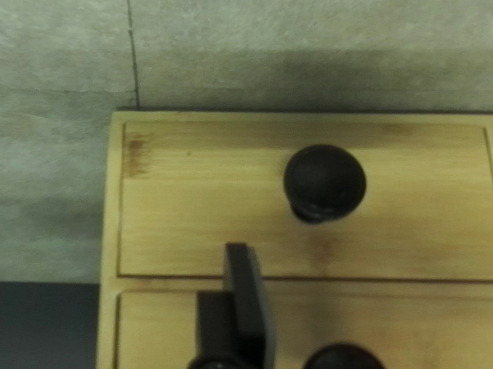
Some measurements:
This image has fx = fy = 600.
Query: Reading the photo right to left like a line of Arabic text, do you come to the round black knob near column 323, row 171 after or before the photo's centre?
1: before
2: after
Result: 1
Query: Trimming one side off the image so that the round black knob stays in, which side goes, the left or right?
1: left
2: right
Result: 1
Query: If someone wrote a plus sign in front of their answer for the length of the small drawer near column 204, row 200 minus the length of the round black knob, did they err?
1: yes
2: no
Result: 2
Query: Which of the small drawer near column 204, row 200 or the round black knob would need the larger backdrop to be photographed in full?
1: the small drawer
2: the round black knob
Result: 1
